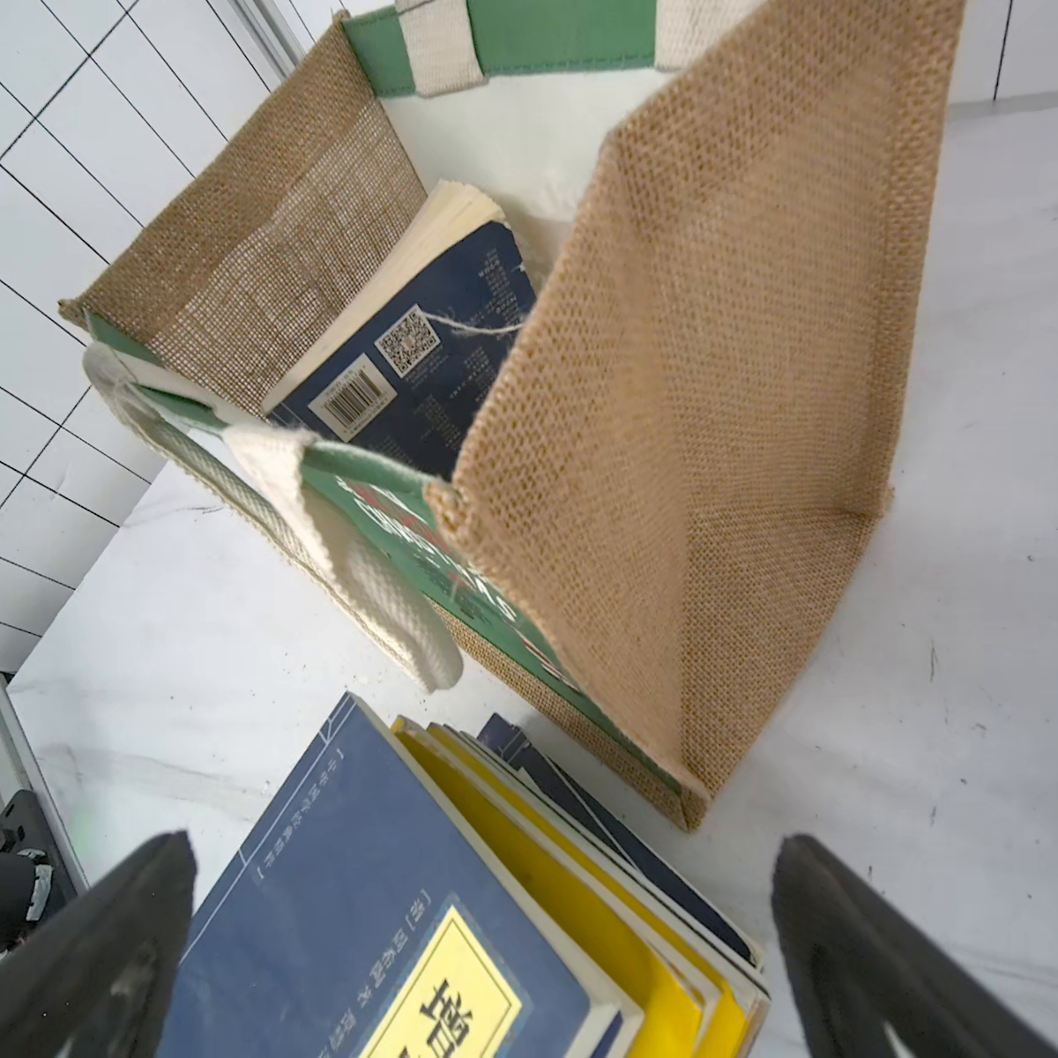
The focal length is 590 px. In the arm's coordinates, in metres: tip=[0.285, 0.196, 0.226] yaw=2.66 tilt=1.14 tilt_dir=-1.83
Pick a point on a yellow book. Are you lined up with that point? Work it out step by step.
Yellow book: pixel (595, 923)
Where the gripper would land if lowered vertically: (648, 921)
Offset right in the image ≈ -0.013 m
Offset up in the image ≈ 0.000 m
Image right, in the arm's axes = (cos(yaw), sin(yaw)) = (cos(2.66), sin(2.66)) = (-0.886, 0.463)
Image up, in the arm's axes = (-sin(yaw), cos(yaw)) = (-0.463, -0.886)
Move = offset right × image right + offset up × image up = -0.013 × (-0.886, 0.463) + 0.000 × (-0.463, -0.886) = (0.012, -0.006) m
Target = tip + move = (0.285, 0.196) + (0.012, -0.006) = (0.297, 0.190) m
Length of the move = √(0.012² + (-0.006)²) = 0.013 m
Lined up (within 0.02 m)? 0.013 < 0.02, so yes
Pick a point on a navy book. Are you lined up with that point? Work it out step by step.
Navy book: pixel (366, 942)
Where the gripper would land if lowered vertically: (648, 921)
Offset right in the image ≈ -0.076 m
Offset up in the image ≈ -0.005 m
Image right, in the arm's axes = (cos(yaw), sin(yaw)) = (cos(2.66), sin(2.66)) = (-0.886, 0.463)
Image up, in the arm's axes = (-sin(yaw), cos(yaw)) = (-0.463, -0.886)
Move = offset right × image right + offset up × image up = -0.076 × (-0.886, 0.463) + (-0.005) × (-0.463, -0.886) = (0.070, -0.031) m
Target = tip + move = (0.285, 0.196) + (0.070, -0.031) = (0.355, 0.165) m
Length of the move = √(0.070² + (-0.031)²) = 0.077 m
Lined up (within 0.02 m)? 0.077 ≥ 0.02, so no
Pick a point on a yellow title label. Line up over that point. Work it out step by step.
Yellow title label: pixel (454, 1008)
Where the gripper would land if lowered vertically: (648, 921)
Offset right in the image ≈ -0.045 m
Offset up in the image ≈ -0.019 m
Image right, in the arm's axes = (cos(yaw), sin(yaw)) = (cos(2.66), sin(2.66)) = (-0.886, 0.463)
Image up, in the arm's axes = (-sin(yaw), cos(yaw)) = (-0.463, -0.886)
Move = offset right × image right + offset up × image up = -0.045 × (-0.886, 0.463) + (-0.019) × (-0.463, -0.886) = (0.049, -0.004) m
Target = tip + move = (0.285, 0.196) + (0.049, -0.004) = (0.334, 0.192) m
Length of the move = √(0.049² + (-0.004)²) = 0.049 m
Already lined up (within 0.02 m)? 0.049 ≥ 0.02, so no
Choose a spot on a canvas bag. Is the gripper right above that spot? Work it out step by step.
Canvas bag: pixel (707, 406)
Where the gripper would land if lowered vertically: (648, 921)
Offset right in the image ≈ 0.052 m
Offset up in the image ≈ 0.118 m
Image right, in the arm's axes = (cos(yaw), sin(yaw)) = (cos(2.66), sin(2.66)) = (-0.886, 0.463)
Image up, in the arm's axes = (-sin(yaw), cos(yaw)) = (-0.463, -0.886)
Move = offset right × image right + offset up × image up = 0.052 × (-0.886, 0.463) + 0.118 × (-0.463, -0.886) = (-0.101, -0.080) m
Target = tip + move = (0.285, 0.196) + (-0.101, -0.080) = (0.184, 0.116) m
Length of the move = √((-0.101)² + (-0.080)²) = 0.129 m
Lined up (within 0.02 m)? 0.129 ≥ 0.02, so no
